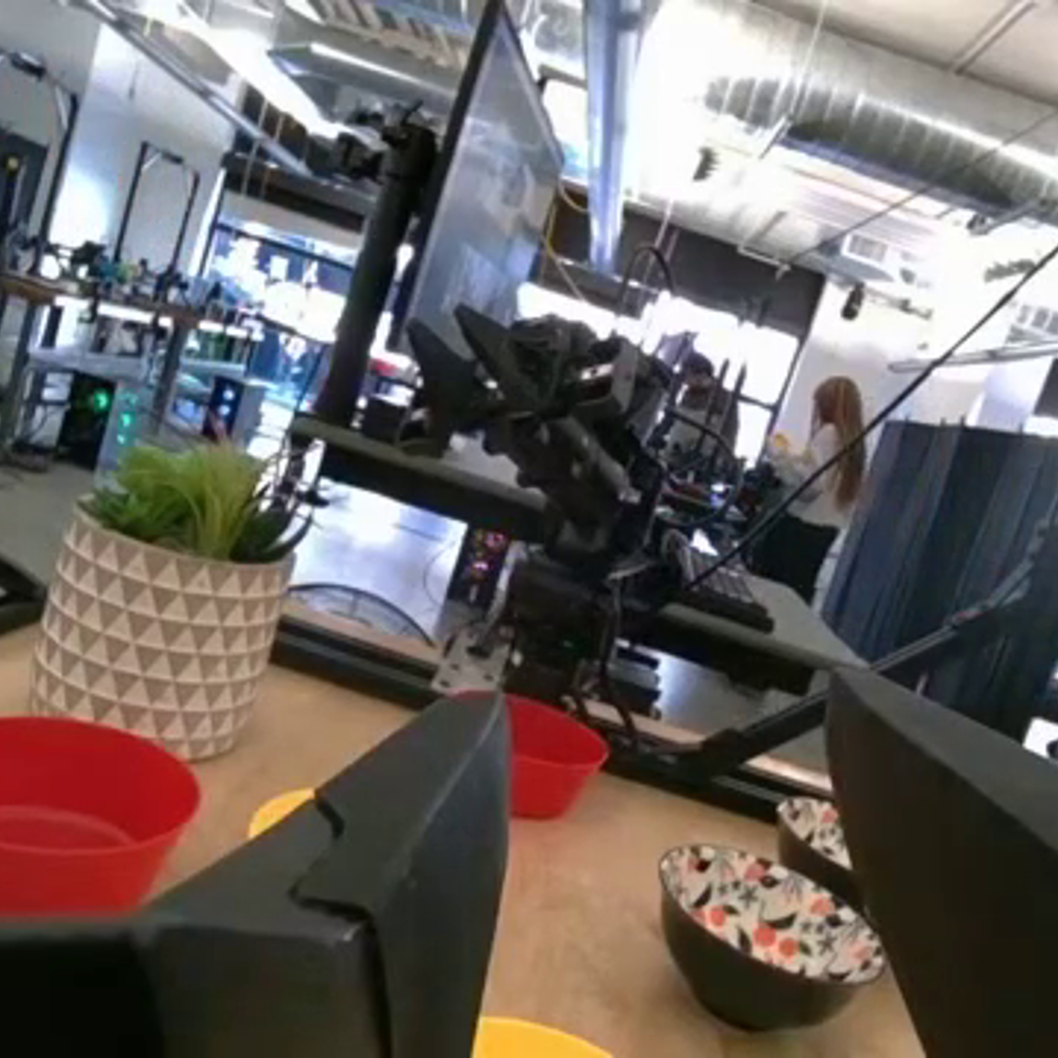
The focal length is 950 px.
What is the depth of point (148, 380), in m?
4.88
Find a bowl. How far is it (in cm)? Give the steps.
Location: (783, 971)
Edges: (662, 898), (854, 994)
Apparent size = √((854 − 662)² + (994 − 898)²) = 215 px
Actual size ≈ 10.2 cm
Depth = focal length × actual size ÷ apparent size = 950 × 10.2 ÷ 215 = 45.1 cm
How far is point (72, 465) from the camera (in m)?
4.81
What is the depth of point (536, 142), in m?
1.43
